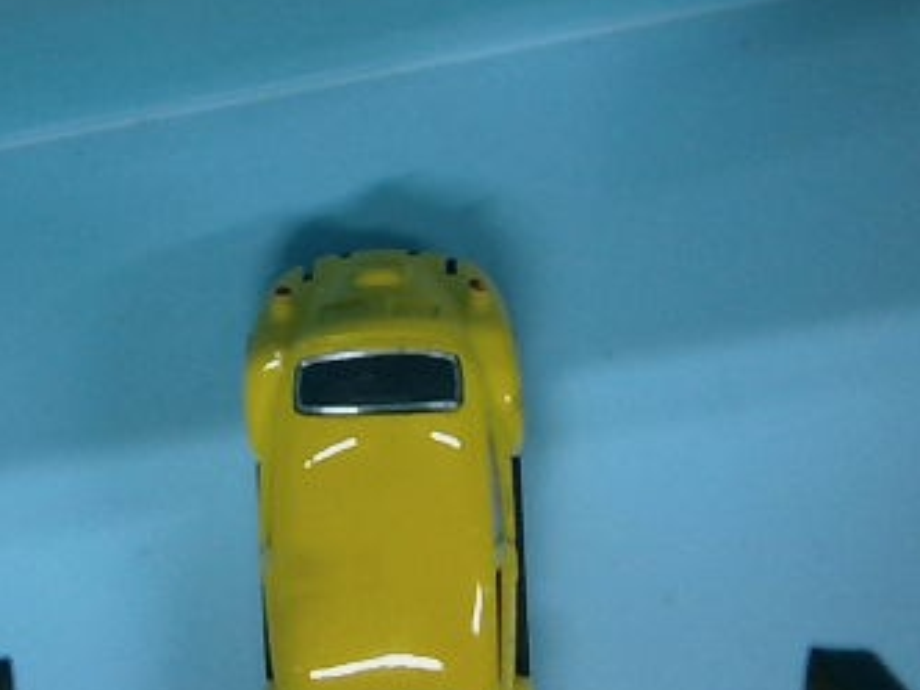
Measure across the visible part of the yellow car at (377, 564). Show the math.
Physical span ≈ 4.1 cm
Edges: (264, 569), (522, 559)
Span in the image = √((522 - 264)² + (569 - 559)²) = 258 px
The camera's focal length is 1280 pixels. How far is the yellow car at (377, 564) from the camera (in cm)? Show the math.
Depth = focal length · physical span / span in the image = 1280 · 4.1 / 258 = 20.3 cm
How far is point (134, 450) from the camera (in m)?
0.232
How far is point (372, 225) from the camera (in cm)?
22.6
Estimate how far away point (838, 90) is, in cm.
22.1
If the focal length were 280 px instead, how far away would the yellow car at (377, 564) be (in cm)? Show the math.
Depth = focal length · physical span / span in the image = 280 · 4.1 / 258 = 4.4 cm
